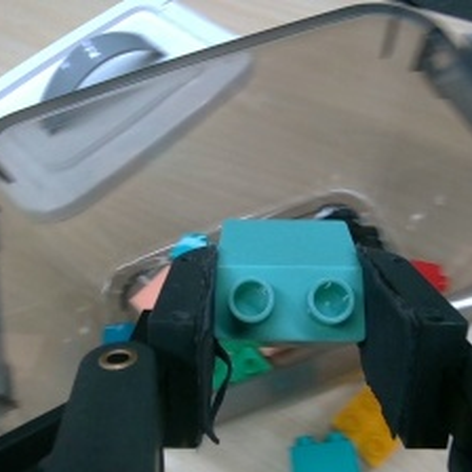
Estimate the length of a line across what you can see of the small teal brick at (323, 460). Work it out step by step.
True size ≈ 3.3 cm
Edges: (292, 464), (359, 456)
Apparent size = √((359 - 292)² + (464 - 456)²) = 67 px
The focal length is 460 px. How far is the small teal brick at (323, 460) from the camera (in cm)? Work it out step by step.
Depth = focal length × true size / apparent size = 460 × 3.3 / 67 = 22.7 cm
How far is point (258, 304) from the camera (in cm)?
8.9
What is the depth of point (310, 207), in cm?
32.7
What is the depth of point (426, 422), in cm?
7.3
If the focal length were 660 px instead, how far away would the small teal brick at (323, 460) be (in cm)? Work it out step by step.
Depth = focal length × true size / apparent size = 660 × 3.3 / 67 = 32.5 cm
